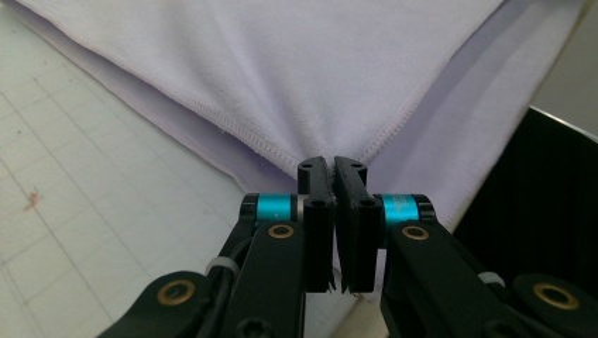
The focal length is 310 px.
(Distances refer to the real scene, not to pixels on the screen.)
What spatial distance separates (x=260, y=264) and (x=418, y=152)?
139 mm

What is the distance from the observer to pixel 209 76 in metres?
0.186

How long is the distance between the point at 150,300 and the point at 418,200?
68 millimetres

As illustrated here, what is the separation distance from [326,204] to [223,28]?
6.98 inches

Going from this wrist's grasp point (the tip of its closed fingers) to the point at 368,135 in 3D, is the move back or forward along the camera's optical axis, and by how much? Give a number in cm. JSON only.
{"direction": "forward", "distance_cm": 4.0}

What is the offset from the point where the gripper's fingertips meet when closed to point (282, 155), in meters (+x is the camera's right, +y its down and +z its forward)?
(-0.017, -0.014, 0.032)

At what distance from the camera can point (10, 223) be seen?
0.145 m

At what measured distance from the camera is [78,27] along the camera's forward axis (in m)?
0.221

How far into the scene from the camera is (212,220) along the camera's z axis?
0.147 m

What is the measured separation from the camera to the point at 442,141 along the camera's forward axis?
7.04 inches

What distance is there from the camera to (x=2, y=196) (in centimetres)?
15.4

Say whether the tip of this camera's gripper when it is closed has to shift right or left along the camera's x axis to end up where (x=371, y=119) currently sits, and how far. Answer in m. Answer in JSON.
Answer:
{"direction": "right", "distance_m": 0.029}

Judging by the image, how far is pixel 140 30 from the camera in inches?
8.63

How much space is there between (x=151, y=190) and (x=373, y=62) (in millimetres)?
153

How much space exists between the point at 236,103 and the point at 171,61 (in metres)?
0.068

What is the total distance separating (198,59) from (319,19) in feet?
0.303

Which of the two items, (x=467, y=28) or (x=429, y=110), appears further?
(x=467, y=28)

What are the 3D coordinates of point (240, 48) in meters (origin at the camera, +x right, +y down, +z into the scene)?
(-0.039, -0.079, 0.200)

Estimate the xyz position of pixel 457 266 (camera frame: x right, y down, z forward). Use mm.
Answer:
(31, 19, 60)

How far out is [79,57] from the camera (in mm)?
219

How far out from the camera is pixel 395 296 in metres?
0.073

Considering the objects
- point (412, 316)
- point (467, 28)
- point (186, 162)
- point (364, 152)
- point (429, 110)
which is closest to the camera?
point (412, 316)

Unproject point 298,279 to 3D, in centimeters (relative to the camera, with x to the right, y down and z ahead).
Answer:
(0.0, 2.1, 5.7)

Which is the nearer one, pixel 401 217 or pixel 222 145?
pixel 401 217

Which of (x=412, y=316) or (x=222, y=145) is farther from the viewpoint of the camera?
(x=222, y=145)

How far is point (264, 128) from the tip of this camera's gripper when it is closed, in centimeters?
6.0

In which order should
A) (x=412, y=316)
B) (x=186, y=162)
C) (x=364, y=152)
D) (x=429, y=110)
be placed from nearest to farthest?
(x=412, y=316)
(x=364, y=152)
(x=186, y=162)
(x=429, y=110)
